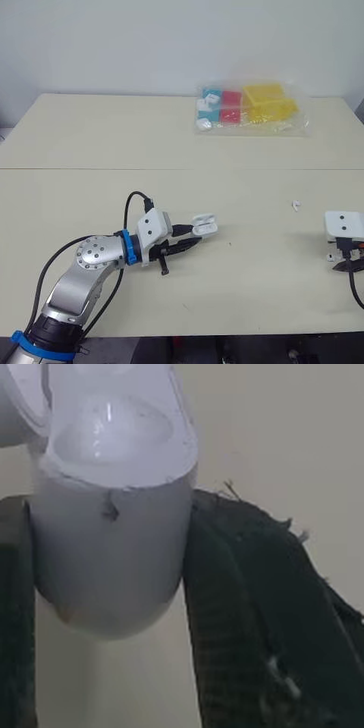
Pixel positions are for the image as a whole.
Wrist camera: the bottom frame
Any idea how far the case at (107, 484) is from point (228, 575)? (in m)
About 0.016 m.

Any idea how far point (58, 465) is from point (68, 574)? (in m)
About 0.015 m.

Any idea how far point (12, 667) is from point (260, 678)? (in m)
About 0.022 m.

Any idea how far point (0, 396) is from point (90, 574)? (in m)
About 0.023 m.

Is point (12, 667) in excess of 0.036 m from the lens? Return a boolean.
True

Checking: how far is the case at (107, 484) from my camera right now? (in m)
About 0.078 m.

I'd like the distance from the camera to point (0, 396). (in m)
About 0.079 m.

